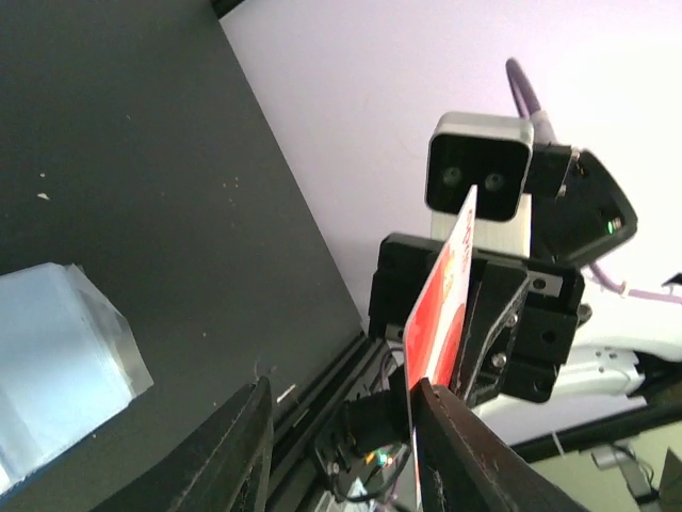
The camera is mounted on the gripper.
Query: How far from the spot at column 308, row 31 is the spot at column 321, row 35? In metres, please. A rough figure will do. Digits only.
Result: 0.03
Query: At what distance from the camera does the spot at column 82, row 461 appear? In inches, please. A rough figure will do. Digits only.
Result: 9
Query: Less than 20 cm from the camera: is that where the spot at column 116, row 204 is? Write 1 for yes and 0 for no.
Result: 0
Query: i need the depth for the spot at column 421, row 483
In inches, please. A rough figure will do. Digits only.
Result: 3
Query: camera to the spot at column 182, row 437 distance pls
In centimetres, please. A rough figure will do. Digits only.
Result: 30
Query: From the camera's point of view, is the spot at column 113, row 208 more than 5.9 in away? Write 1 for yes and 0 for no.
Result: 1
